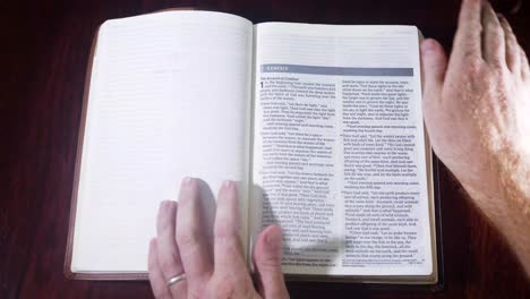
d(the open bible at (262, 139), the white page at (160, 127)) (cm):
8.3
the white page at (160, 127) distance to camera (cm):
50.7
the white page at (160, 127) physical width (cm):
14.0
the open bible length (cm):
28.5
